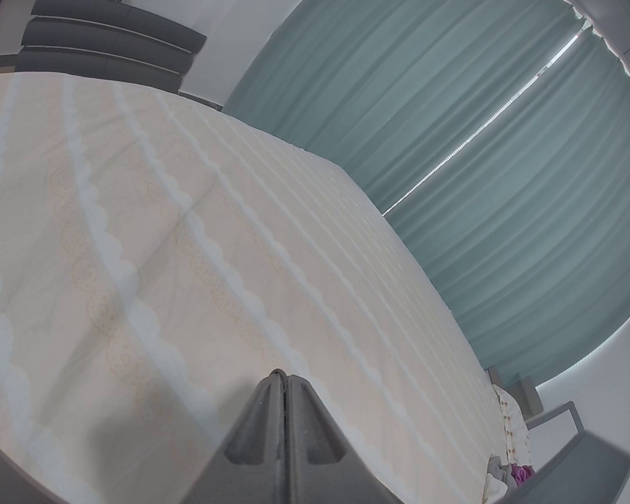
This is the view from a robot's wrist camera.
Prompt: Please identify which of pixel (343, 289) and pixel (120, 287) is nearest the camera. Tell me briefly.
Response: For pixel (343, 289) versus pixel (120, 287), closer to the camera is pixel (120, 287).

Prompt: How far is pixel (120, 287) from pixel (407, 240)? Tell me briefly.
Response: As the crow flies, pixel (120, 287) to pixel (407, 240) is 136.4 centimetres.

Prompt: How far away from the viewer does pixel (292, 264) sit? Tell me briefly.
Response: The estimated depth of pixel (292, 264) from the camera is 23.5 centimetres.

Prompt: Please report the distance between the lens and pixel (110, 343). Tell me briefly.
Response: Relative to the camera, pixel (110, 343) sits at a depth of 7.4 centimetres.

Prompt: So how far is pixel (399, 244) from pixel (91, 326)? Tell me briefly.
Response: In the real scene, pixel (399, 244) and pixel (91, 326) are separated by 92.7 centimetres, point to point.

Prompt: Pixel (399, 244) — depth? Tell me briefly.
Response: Pixel (399, 244) has a depth from the camera of 87.3 centimetres.

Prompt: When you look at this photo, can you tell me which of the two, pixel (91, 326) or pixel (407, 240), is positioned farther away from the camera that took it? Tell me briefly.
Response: Of pixel (91, 326) and pixel (407, 240), the one with the larger depth is pixel (407, 240).

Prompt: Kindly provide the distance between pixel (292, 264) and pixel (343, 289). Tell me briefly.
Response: Pixel (343, 289) lies at a distance from pixel (292, 264) of about 8.7 centimetres.

